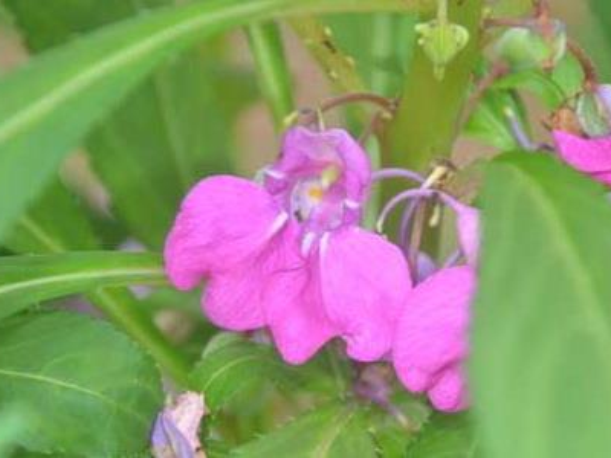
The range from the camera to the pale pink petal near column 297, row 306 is 0.377 meters.
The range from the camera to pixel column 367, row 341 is 0.369 meters.
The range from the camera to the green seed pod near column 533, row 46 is 0.368 meters.
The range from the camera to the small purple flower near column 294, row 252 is 0.378 meters.
